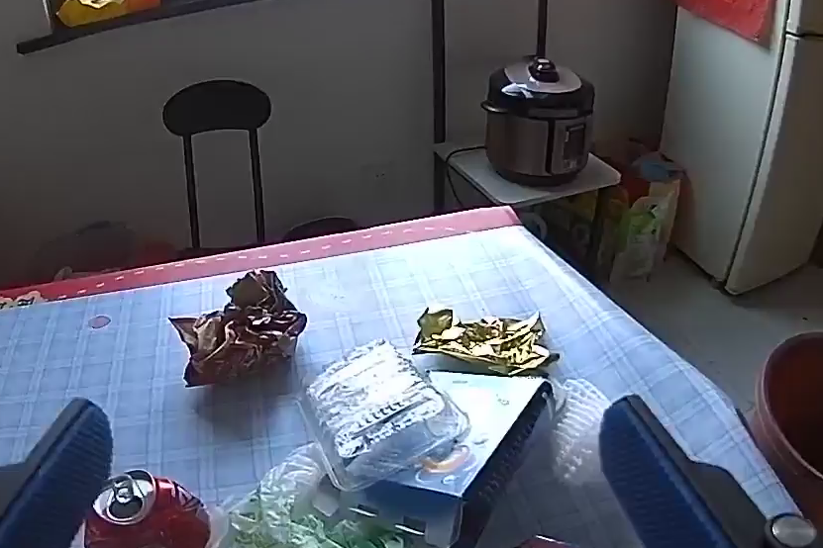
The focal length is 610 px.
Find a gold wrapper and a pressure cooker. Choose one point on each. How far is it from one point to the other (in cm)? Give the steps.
Gold wrapper: at (497, 344), depth ≈ 57.2 cm
Pressure cooker: at (536, 108), depth ≈ 135.5 cm
Offset in the image plane ≈ 49.0 cm
Depth offset = 135.5 - 57.2 = 78.3 cm
Total distance = √(offset in the image plane² + depth offset²) = √(49.0² + 78.3²) = 92.4 cm
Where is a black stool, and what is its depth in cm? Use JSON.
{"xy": [217, 103], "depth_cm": 128.2}
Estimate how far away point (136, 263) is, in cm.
142.2
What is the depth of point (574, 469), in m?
0.409
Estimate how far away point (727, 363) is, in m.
1.459
